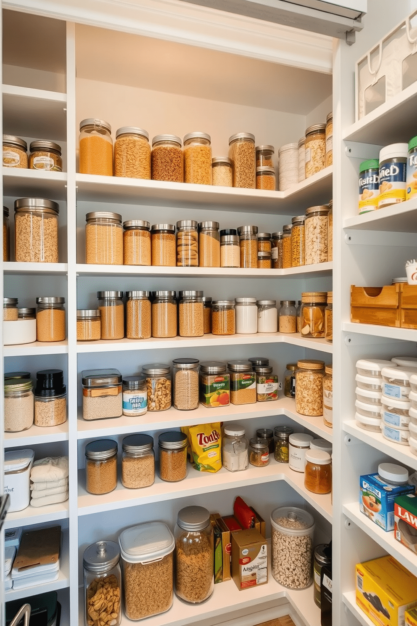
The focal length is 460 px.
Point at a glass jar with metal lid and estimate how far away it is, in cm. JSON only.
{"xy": [193, 555], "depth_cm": 123.8}
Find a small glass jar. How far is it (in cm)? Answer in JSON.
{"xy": [35, 230], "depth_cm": 109.3}
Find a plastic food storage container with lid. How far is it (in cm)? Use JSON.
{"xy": [146, 569], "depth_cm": 118.4}
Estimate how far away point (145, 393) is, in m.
1.231
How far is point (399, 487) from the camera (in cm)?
94.7
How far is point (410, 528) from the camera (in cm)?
87.0
